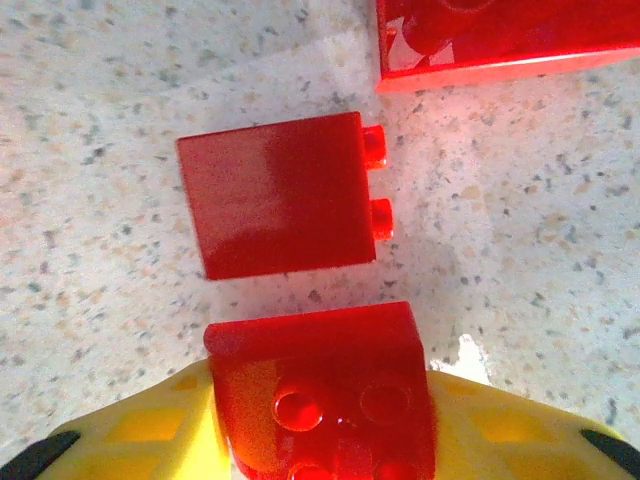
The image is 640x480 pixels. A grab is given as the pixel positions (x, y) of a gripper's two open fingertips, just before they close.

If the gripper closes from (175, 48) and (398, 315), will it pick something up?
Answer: Yes

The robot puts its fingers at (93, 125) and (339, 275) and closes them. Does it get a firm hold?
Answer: No

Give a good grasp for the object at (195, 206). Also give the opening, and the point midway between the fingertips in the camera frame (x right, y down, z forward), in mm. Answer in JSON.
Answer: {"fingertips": [[276, 71], [309, 303]], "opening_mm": 55, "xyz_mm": [-6, -12, 93]}

